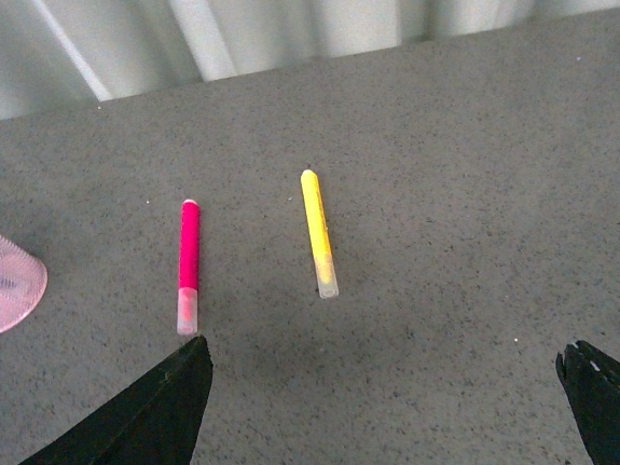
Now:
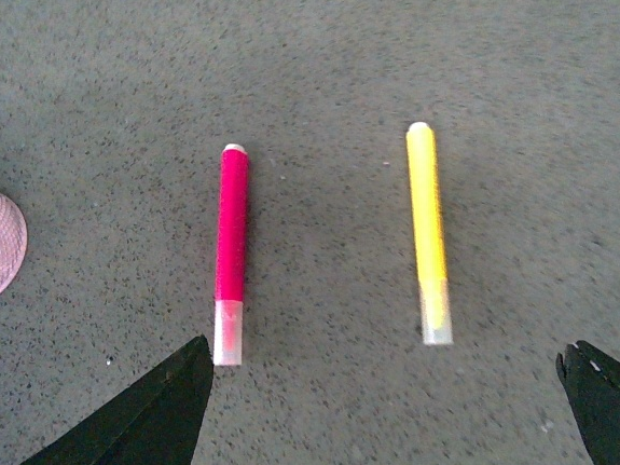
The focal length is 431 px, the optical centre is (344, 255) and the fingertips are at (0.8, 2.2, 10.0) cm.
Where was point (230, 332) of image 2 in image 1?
[188, 309]
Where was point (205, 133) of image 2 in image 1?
[171, 199]
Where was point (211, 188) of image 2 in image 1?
[176, 230]
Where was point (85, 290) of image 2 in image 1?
[87, 305]
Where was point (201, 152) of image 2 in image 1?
[168, 211]
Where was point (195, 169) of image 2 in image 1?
[165, 221]
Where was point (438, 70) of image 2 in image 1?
[319, 143]
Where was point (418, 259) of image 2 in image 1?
[312, 246]
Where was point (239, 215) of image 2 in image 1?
[195, 240]
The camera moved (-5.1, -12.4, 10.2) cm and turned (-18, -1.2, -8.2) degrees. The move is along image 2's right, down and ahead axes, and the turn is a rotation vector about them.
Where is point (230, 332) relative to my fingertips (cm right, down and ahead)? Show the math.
In image 1: (188, 309)
Lens distortion: small
With the camera's turn undone = (188, 309) rotated by (18, 1.2, 8.2) degrees = (199, 150)
Disparity in y = 150 - 332 = -182 px
Pixels from centre = 150 - 255 = -105 px
Depth = (focal length * move down - pixels from centre * move ahead) / disparity = (431 * (-12.4) - (-105) * 10.2) / (-182) = (-5344.4 - (-1071)) / (-182) = -4273.4 / (-182) = 23.5 cm
Right of the camera = (x - centre x) * depth / focal length = (230 - 344) * 23.5 / 431 = -6.2 cm
Down from the camera = (y - centre y) * depth / focal length = (332 - 255) * 23.5 / 431 = 4.2 cm
From the fingertips = (right, down, depth) - fingertips = (-6.2, 4.2, 23.5) - (0.8, 2.2, 10.0) = (-7.0, 2.0, 13.5) cm
Would the fingertips close on that exact spot? no
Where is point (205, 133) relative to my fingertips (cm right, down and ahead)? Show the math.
In image 1: (171, 199)
Lens distortion: small
With the camera's turn undone = (171, 199) rotated by (18, 1.2, 8.2) degrees = (185, 25)
Disparity in y = 25 - 133 = -108 px
Pixels from centre = 25 - 255 = -230 px
Depth = (focal length * move down - pixels from centre * move ahead) / disparity = (431 * (-12.4) - (-230) * 10.2) / (-108) = (-5344.4 - (-2346)) / (-108) = -2998.4 / (-108) = 27.8 cm
Right of the camera = (x - centre x) * depth / focal length = (205 - 344) * 27.8 / 431 = -9.0 cm
Down from the camera = (y - centre y) * depth / focal length = (133 - 255) * 27.8 / 431 = -7.9 cm
From the fingertips = (right, down, depth) - fingertips = (-9.0, -7.9, 27.8) - (0.8, 2.2, 10.0) = (-9.8, -10.1, 17.8) cm
Would the fingertips close on that exact spot? no
